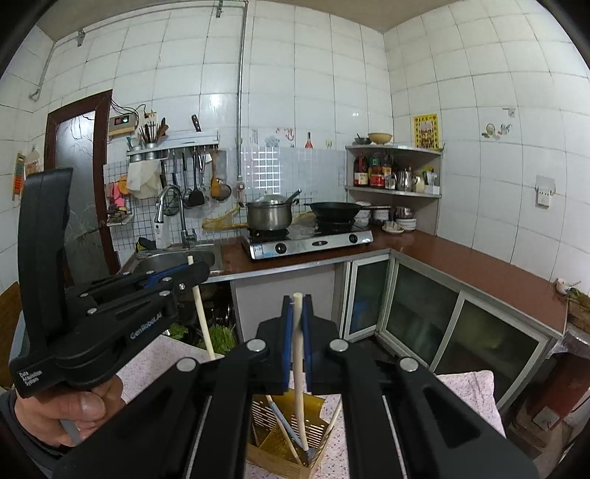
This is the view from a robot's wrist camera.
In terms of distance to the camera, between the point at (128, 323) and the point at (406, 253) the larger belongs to the point at (406, 253).
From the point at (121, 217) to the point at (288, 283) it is 1.050 m.
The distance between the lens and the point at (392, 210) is 1.742 m.
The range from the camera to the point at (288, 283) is 1.145 m.
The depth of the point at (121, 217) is 1.029 m.
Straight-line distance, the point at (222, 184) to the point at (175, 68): 0.931 m.
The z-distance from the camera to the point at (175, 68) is 1.018 m.
